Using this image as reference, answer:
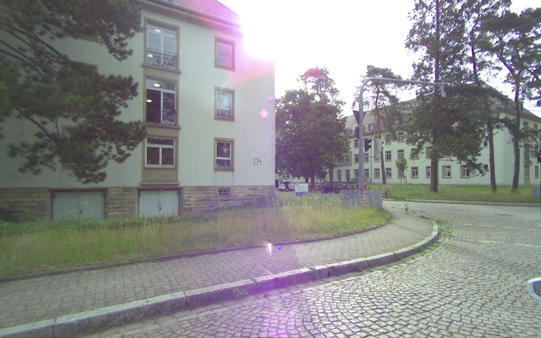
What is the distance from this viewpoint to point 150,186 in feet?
57.2

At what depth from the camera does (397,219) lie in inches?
412

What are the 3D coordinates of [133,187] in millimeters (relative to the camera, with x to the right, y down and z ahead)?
(-8325, 957, 16645)

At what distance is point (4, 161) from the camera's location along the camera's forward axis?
1377 cm

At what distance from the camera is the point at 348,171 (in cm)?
6854

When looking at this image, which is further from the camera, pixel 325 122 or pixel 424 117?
pixel 325 122

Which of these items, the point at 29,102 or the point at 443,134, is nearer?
the point at 29,102

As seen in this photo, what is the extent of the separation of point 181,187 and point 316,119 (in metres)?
19.4

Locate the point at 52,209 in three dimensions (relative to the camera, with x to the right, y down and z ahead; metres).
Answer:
(-11.89, 2.00, 15.00)

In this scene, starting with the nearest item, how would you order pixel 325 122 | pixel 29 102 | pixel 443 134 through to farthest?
pixel 29 102
pixel 443 134
pixel 325 122

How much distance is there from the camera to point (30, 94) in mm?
7385

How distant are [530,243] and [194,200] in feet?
53.7

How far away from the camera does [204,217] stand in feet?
29.8

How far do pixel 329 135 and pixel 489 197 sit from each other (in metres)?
16.7

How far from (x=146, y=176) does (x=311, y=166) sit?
22257 mm

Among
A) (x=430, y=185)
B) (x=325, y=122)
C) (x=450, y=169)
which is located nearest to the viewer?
(x=430, y=185)

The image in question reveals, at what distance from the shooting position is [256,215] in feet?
29.1

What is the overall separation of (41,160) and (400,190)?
25790mm

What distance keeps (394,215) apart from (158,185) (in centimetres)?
1365

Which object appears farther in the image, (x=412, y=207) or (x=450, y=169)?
(x=450, y=169)

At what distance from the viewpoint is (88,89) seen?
1012 cm

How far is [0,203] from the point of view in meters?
13.7

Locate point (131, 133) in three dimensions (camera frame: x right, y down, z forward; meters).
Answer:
(-6.12, -1.58, 12.00)
